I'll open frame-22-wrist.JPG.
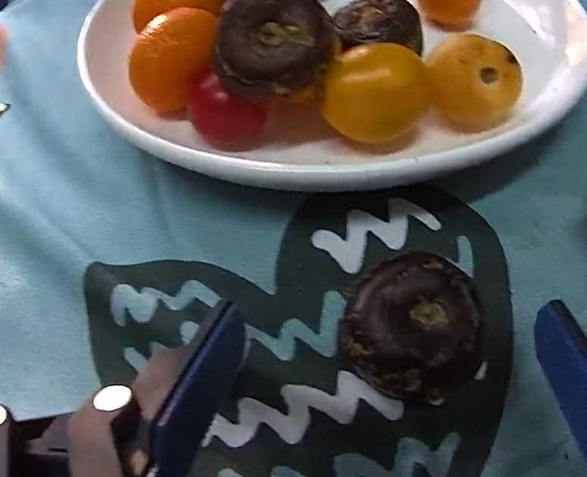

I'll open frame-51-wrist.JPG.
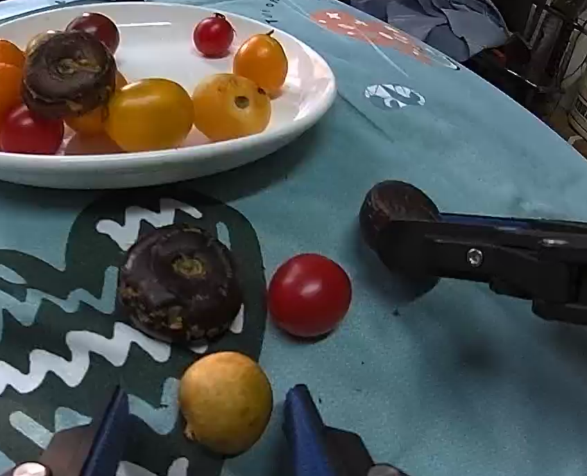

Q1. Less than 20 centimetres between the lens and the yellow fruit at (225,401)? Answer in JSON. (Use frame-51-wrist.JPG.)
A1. {"estimate": true}

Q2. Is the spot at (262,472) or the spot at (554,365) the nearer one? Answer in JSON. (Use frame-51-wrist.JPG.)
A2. {"estimate": "spot at (262,472)"}

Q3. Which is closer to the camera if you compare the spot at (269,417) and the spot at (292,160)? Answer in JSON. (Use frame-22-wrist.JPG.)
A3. {"estimate": "spot at (269,417)"}

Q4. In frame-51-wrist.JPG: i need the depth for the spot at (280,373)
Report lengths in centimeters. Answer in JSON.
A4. {"estimate_cm": 13.7}

